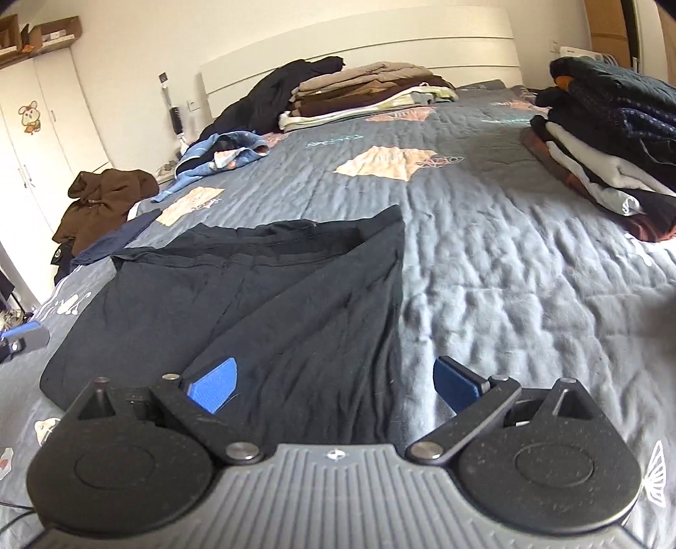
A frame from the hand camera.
Is the distance from the camera to the grey-blue quilted bedspread at x=485, y=262 smaller than the distance from the camera to the black cotton garment at x=262, y=295? (yes/no)
Answer: Yes.
How far from the camera would you say the surface at x=342, y=108 is in centimeters?
Answer: Close to 111 cm.
Give me the range from the camera to the surface at x=454, y=399. Report lengths in centimeters.
Answer: It's 11 cm away.
Please tell me the depth of the surface at x=362, y=123 as seen from the camera. Report lengths in centimeters.
Answer: Somewhere near 101 cm.
Not the pixel distance, the real one: how far is the grey-blue quilted bedspread at x=485, y=262 from the surface at x=308, y=332 in centimeters?
Answer: Approximately 20 cm.
Guess how far the surface at x=160, y=120 is from the lens. Report lengths in centimeters.
Answer: 170 cm.
Can you tell how far the surface at x=308, y=332 is from the camera in centimeters?
Answer: 30 cm, roughly.
Find the depth of the surface at x=246, y=333. Report lengths in centimeters.
Answer: Estimated at 32 cm.
